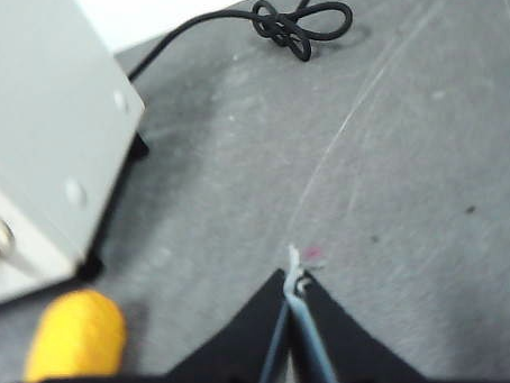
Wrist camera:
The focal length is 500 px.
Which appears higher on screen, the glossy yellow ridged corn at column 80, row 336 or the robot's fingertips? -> the robot's fingertips
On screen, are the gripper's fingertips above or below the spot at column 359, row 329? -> above
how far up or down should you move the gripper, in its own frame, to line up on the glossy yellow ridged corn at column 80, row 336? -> down: 96 mm
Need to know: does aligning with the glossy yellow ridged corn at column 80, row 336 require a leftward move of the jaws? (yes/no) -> yes
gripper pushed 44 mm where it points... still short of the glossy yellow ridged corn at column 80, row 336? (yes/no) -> yes
